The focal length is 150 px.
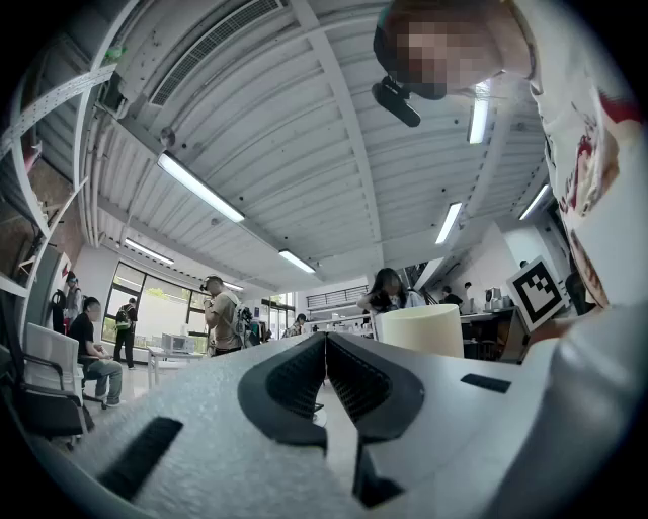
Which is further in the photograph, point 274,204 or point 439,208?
point 439,208

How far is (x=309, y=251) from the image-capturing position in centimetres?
356.3

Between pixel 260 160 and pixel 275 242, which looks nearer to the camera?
pixel 260 160

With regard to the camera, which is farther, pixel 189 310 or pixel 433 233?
pixel 189 310

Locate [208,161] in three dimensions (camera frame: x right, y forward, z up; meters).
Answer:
(-1.391, 1.398, 1.168)

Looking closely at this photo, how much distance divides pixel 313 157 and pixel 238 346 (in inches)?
94.07

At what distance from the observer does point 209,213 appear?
2.129 metres

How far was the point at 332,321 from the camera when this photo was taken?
13.063ft

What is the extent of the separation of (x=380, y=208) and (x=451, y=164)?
1327 millimetres

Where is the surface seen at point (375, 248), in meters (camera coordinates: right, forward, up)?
(1.279, 3.712, 0.248)

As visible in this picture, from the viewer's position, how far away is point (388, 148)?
5.059 ft

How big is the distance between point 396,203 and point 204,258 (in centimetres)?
432.4

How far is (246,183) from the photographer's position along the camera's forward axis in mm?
1802

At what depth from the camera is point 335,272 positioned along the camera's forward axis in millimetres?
4771

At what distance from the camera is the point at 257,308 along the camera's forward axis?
6.209m

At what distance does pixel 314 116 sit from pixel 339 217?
1.623m

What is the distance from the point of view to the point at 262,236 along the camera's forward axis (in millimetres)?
2585
